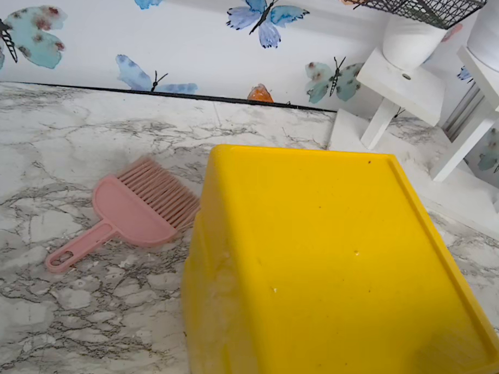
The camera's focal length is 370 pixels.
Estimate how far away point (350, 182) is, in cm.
31.4
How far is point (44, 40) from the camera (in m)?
0.519
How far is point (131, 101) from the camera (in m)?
0.587
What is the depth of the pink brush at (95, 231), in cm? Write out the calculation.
Physical size ≈ 18.4 cm
Opposite edges: (46, 258), (184, 185)
Size in the image = √((184 − 46)² + (258 − 185)²) = 156 px
Distance from the camera = focal length × physical size ÷ size in the image = 370 × 18.4 ÷ 156 = 43.6 cm
